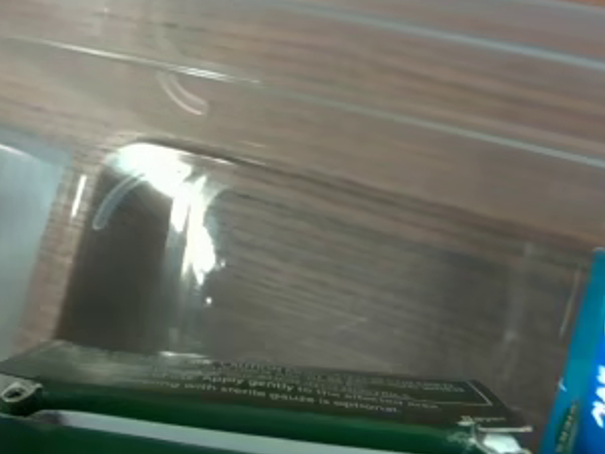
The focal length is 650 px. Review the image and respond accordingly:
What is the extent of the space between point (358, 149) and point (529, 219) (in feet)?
0.138

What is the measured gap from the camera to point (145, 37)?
6.81 inches

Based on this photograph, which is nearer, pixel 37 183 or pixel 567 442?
pixel 567 442

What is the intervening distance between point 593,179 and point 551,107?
0.019 m

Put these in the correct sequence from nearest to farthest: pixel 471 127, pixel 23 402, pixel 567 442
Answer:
pixel 23 402, pixel 567 442, pixel 471 127

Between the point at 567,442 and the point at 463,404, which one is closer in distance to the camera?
the point at 463,404

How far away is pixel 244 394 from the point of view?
7.3cm

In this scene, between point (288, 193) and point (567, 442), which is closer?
point (567, 442)

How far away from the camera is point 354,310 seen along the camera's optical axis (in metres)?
0.156

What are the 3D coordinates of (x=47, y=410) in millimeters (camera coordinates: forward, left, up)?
(69, 28, -20)

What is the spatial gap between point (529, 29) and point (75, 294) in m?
0.130

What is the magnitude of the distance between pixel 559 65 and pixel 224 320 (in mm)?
98

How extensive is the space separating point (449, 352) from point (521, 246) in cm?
2.9

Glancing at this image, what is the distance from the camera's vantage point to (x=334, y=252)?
0.158 m

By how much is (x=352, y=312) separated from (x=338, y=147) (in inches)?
1.56

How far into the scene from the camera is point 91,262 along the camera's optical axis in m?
0.171

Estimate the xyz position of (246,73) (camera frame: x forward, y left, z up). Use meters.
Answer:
(0.166, 0.014, 0.038)

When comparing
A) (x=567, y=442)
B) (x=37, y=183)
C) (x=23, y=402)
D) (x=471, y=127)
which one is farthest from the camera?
(x=37, y=183)

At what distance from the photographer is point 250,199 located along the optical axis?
163 millimetres

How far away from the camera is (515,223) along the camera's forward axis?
150 millimetres

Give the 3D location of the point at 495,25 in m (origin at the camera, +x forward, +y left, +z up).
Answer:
(0.155, -0.044, 0.046)

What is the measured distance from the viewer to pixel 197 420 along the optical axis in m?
0.068

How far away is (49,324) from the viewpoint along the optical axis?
0.564 ft
